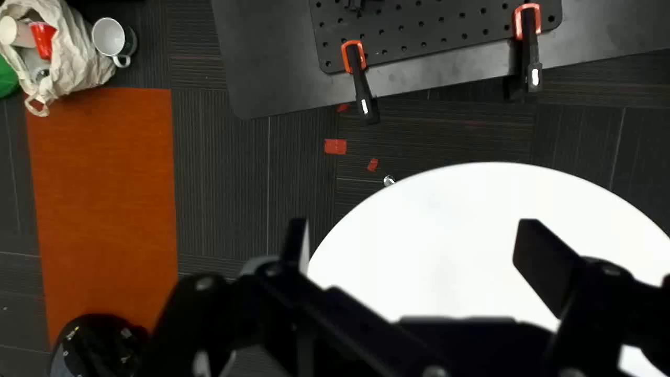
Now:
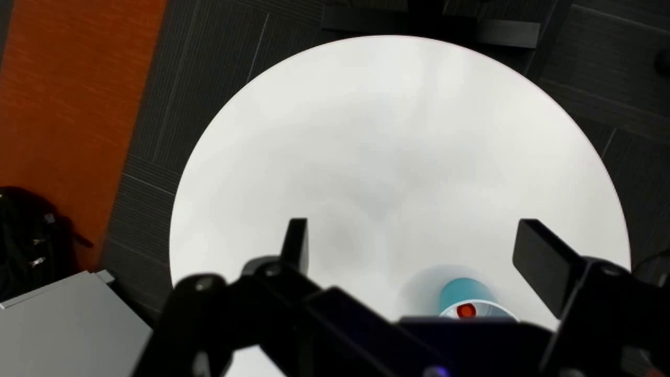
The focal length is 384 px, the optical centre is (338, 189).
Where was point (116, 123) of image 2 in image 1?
[158, 230]
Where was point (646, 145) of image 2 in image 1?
[658, 116]
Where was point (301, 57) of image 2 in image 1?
[369, 205]
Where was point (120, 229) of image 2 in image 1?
hidden
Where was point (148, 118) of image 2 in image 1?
[187, 217]
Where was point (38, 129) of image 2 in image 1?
[88, 254]
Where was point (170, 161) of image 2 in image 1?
[218, 250]
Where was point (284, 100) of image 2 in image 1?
[364, 243]
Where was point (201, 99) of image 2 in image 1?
[230, 187]
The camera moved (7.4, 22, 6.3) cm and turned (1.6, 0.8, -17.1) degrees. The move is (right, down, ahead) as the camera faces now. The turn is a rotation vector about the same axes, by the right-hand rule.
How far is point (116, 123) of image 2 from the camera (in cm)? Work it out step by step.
Match in image 1: (158, 230)
Lens distortion: small
Corrected for the turn = (158, 230) rotated by (-1.6, -0.8, 17.1) degrees = (145, 185)
Disparity in y = 185 − 123 = 62 px
Pixels from centre = 185 − 189 = -4 px
Depth = (focal length × move down − pixels from centre × move ahead) / disparity = (384 × 22 − (-4) × 6.3) / 62 = (8448 − (-25.2)) / 62 = 8473.2 / 62 = 136.7 cm
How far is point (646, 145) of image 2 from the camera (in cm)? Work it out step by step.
Match in image 1: (658, 116)
Lens distortion: small
Corrected for the turn = (658, 116) rotated by (-1.6, -0.8, 17.1) degrees = (654, 223)
Disparity in y = 223 − 145 = 78 px
Pixels from centre = 223 − 189 = 34 px
Depth = (focal length × move down − pixels from centre × move ahead) / disparity = (384 × 22 − 34 × 6.3) / 78 = (8448 − 214.2) / 78 = 8233.8 / 78 = 105.6 cm
